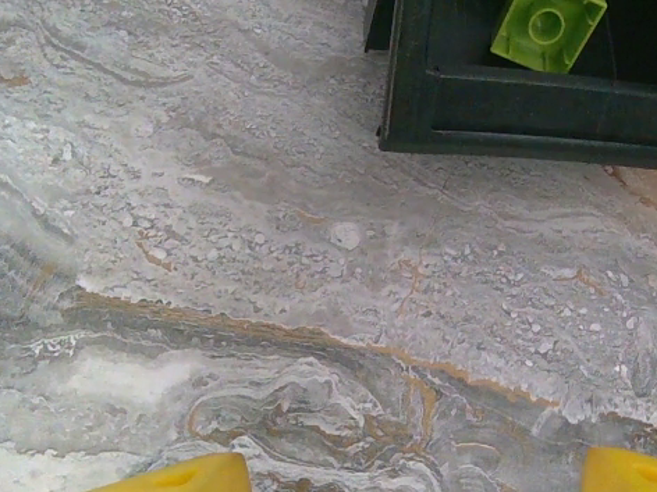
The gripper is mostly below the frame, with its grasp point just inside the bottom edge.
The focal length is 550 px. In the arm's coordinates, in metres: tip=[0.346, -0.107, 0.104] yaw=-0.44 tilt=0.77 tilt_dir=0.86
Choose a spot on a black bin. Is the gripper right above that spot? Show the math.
Black bin: at (650, 93)
Going straight down, the gripper lands at: (344, 460)
Gap right in the image ≈ 0.092 m
Gap up in the image ≈ 0.115 m
Image right, in the arm's axes = (cos(yaw), sin(yaw)) = (cos(-0.44), sin(-0.44)) = (0.905, -0.426)
Image up, in the arm's axes = (-sin(yaw), cos(yaw)) = (0.426, 0.905)
Move = gap right · image right + gap up · image up = 0.092 · (0.905, -0.426) + 0.115 · (0.426, 0.905) = (0.132, 0.065) m
Target = tip + move = (0.346, -0.107) + (0.132, 0.065) = (0.478, -0.042) m
Distance to move = √(0.132² + 0.065²) = 0.147 m
Lined up (within 0.02 m)? 0.147 ≥ 0.02, so no
